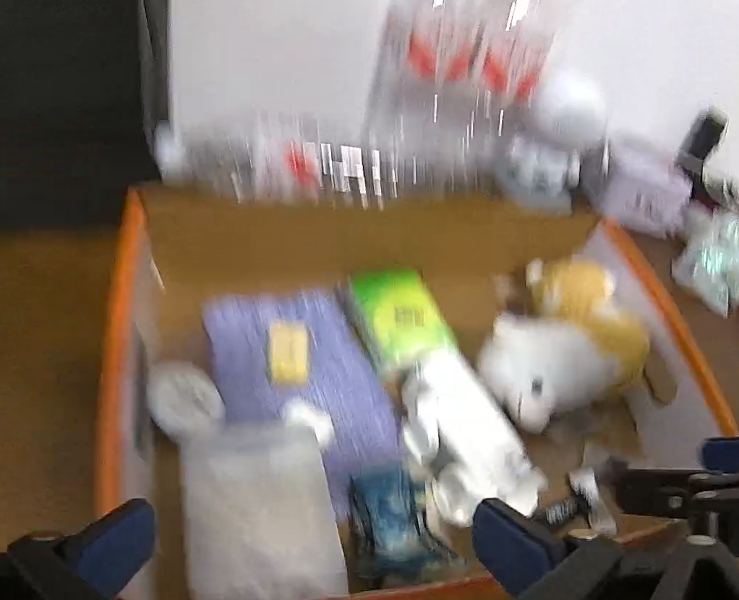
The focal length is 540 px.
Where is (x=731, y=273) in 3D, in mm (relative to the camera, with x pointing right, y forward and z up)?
(368, 462, 40)

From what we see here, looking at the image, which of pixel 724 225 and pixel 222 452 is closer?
pixel 222 452

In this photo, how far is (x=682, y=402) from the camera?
304 mm

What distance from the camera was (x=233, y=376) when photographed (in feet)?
0.953

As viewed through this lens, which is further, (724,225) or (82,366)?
(724,225)

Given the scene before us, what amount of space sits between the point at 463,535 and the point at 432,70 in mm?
327

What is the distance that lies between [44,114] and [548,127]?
393mm

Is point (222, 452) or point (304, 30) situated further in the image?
point (304, 30)

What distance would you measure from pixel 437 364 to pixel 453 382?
1.3 cm

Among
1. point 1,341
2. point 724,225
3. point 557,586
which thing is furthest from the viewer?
point 724,225

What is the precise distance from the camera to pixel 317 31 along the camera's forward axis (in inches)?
15.96

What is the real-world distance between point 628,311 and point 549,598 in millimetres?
332

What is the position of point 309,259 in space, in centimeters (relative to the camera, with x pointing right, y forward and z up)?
(-4.0, 36.3, 2.7)

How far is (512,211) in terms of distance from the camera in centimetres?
37.9

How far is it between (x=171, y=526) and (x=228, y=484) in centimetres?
4.4

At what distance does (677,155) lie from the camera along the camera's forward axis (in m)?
0.553

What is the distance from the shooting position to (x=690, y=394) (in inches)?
11.75

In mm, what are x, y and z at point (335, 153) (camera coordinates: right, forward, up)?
(-22, 377, 105)

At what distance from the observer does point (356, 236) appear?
14.22 inches

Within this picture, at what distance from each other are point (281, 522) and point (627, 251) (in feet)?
0.980

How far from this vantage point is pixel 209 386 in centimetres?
27.2

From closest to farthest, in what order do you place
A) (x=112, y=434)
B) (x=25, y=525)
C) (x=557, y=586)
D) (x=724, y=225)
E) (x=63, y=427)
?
1. (x=557, y=586)
2. (x=112, y=434)
3. (x=25, y=525)
4. (x=63, y=427)
5. (x=724, y=225)

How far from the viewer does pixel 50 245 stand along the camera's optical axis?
344 mm
